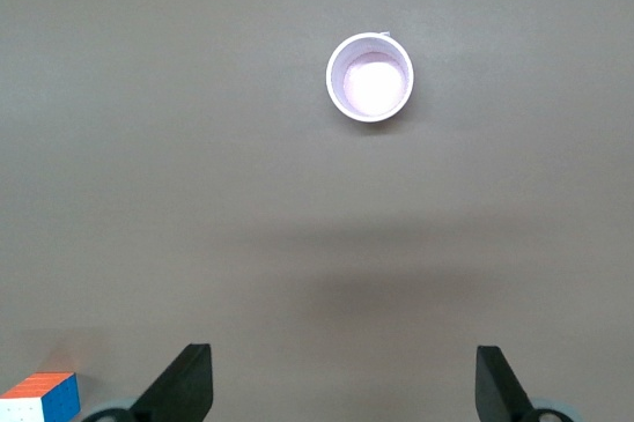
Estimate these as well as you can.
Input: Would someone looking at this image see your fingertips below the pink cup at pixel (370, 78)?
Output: Yes
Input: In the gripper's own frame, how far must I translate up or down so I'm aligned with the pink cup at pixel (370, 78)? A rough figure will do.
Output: 160 mm up
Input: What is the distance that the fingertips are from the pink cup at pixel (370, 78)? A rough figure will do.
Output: About 425 mm
